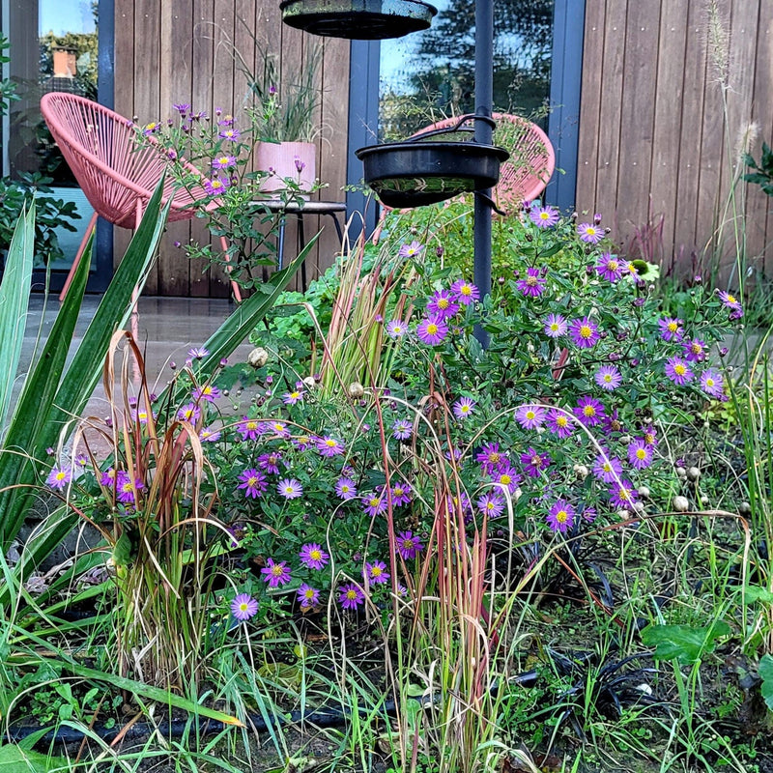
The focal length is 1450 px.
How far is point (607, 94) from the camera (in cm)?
597.7
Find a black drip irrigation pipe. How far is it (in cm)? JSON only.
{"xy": [210, 725], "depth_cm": 253.6}
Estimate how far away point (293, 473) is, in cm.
265.3
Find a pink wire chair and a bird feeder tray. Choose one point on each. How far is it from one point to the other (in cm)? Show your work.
Pink wire chair: at (114, 167), depth ≈ 520.7 cm
Bird feeder tray: at (431, 166), depth ≈ 276.5 cm
Difference in the image plane ≈ 112.4 cm
Depth difference = 520.7 - 276.5 = 244.2 cm
Total distance = √(difference in the image plane² + depth difference²) = √(112.4² + 244.2²) = 268.8 cm
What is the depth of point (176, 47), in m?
5.831
